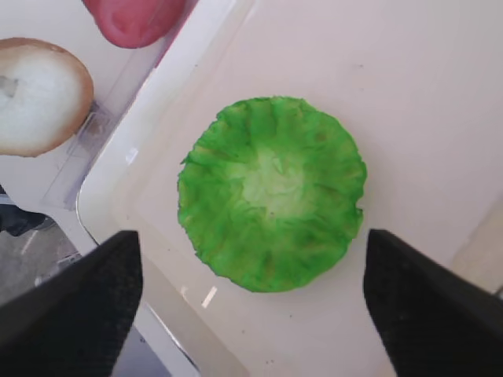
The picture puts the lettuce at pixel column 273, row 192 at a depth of 23.4 centimetres.
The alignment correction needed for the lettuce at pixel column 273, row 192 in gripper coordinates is 1.3 centimetres right and 2.7 centimetres down.
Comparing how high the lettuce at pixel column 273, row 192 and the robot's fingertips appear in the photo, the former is higher.
